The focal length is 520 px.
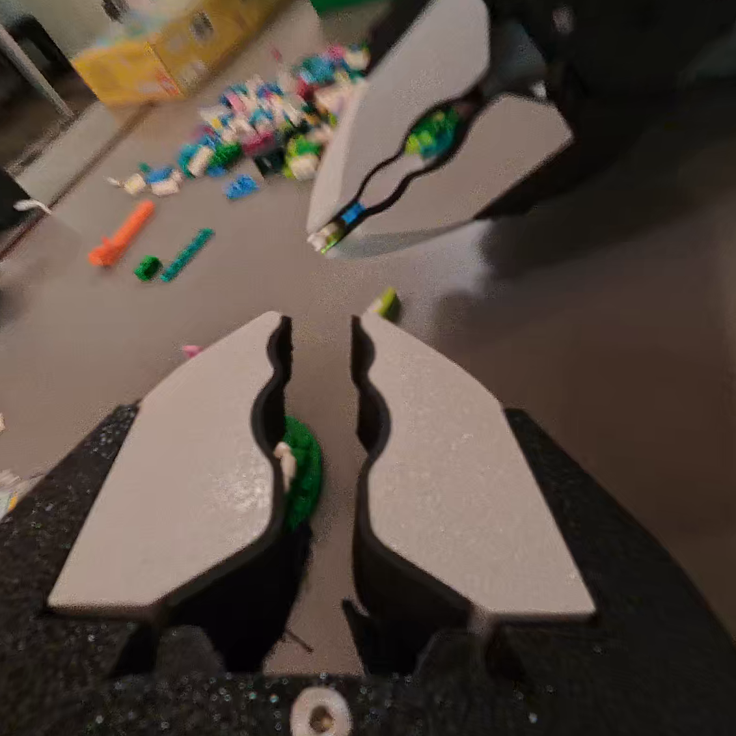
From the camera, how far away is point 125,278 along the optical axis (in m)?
0.356

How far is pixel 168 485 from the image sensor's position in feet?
0.250

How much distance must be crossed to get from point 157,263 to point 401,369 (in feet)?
0.954

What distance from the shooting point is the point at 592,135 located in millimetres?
180

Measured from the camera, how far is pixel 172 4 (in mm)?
552

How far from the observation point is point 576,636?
64 mm

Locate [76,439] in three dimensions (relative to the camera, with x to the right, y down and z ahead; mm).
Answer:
(-160, 39, 269)

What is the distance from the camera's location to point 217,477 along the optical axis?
78 millimetres

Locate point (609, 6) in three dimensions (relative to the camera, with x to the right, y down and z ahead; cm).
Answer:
(7.1, -10.9, 16.4)

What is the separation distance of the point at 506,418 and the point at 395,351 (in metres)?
0.027

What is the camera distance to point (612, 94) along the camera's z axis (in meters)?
0.176

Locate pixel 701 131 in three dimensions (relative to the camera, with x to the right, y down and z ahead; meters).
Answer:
(0.142, -0.103, 0.242)

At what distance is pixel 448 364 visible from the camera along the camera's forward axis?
0.109 meters

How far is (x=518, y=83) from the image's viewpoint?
7.69 inches
